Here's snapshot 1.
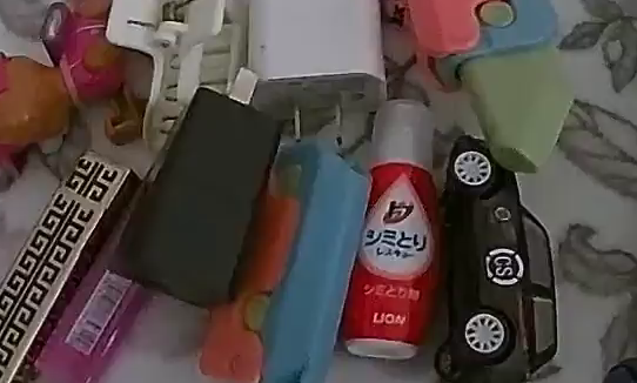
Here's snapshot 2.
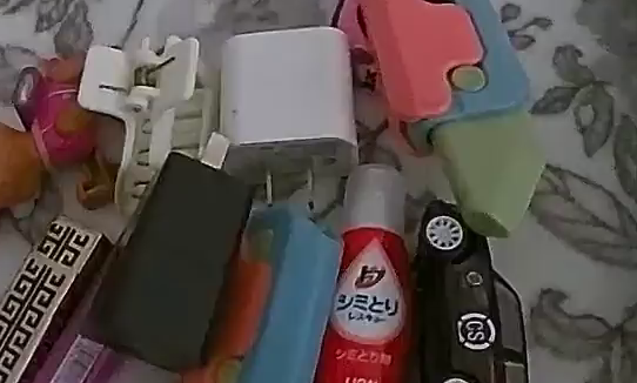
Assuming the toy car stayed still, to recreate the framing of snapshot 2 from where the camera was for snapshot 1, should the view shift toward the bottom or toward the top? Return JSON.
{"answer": "toward the top"}
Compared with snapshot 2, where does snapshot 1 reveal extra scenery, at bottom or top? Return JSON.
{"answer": "bottom"}
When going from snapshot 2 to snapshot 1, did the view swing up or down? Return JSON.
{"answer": "down"}
